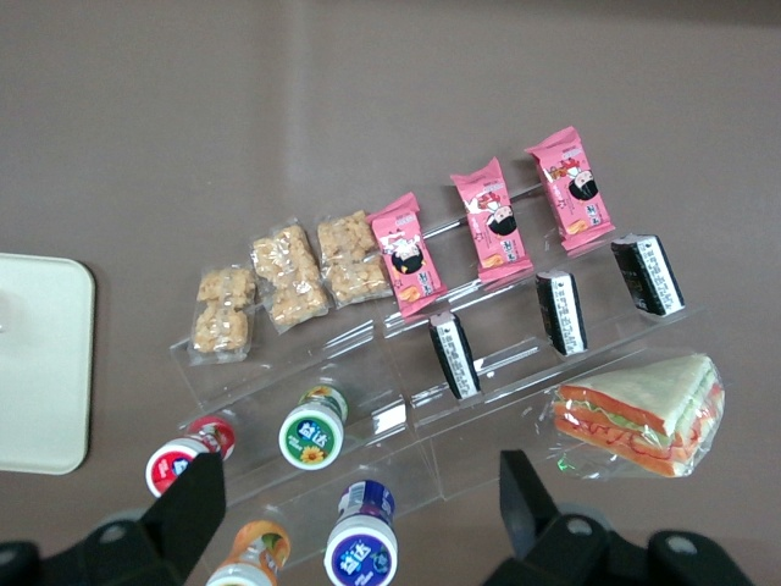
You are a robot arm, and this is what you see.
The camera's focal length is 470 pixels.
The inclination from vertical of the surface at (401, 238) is 89°.
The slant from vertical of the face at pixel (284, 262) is 70°.
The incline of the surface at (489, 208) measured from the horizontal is 1°.
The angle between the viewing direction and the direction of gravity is 4°.
